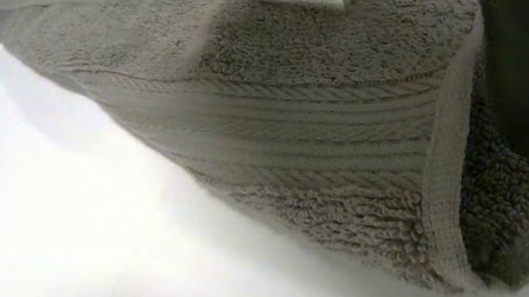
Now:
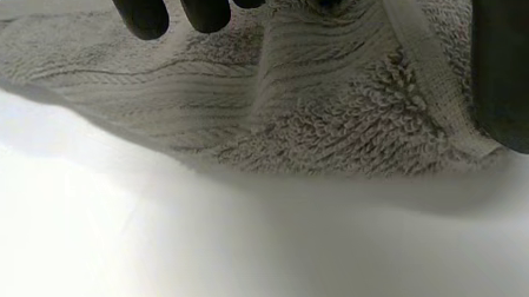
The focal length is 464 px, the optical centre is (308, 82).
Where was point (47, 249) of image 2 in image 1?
[78, 239]
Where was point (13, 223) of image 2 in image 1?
[48, 210]
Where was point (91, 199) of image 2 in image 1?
[116, 195]
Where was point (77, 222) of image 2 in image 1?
[104, 216]
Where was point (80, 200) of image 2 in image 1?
[107, 195]
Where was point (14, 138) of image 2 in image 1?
[47, 125]
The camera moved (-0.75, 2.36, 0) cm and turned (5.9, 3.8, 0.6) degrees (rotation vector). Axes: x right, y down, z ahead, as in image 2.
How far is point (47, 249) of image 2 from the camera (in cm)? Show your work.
Match in image 1: (78, 239)
Lens distortion: small
Without the rotation = (78, 239) rotated by (-5.9, -3.8, -0.6) degrees = (29, 304)
Parallax in y = 304 - 249 = 55 px
Pixels from centre = 304 - 82 = 222 px
Depth = (focal length * move down - pixels from centre * move ahead) / parallax = (464 * 2.36 - 222 * 0) / 55 = (1095.04 - 0) / 55 = 1095.04 / 55 = 19.9 cm
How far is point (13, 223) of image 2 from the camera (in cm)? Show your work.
Match in image 1: (48, 210)
Lens distortion: small
Without the rotation = (48, 210) rotated by (-5.9, -3.8, -0.6) degrees = (-3, 273)
Parallax in y = 273 - 223 = 50 px
Pixels from centre = 273 - 82 = 191 px
Depth = (focal length * move down - pixels from centre * move ahead) / parallax = (464 * 2.36 - 191 * 0) / 50 = (1095.04 - 0) / 50 = 1095.04 / 50 = 21.9 cm
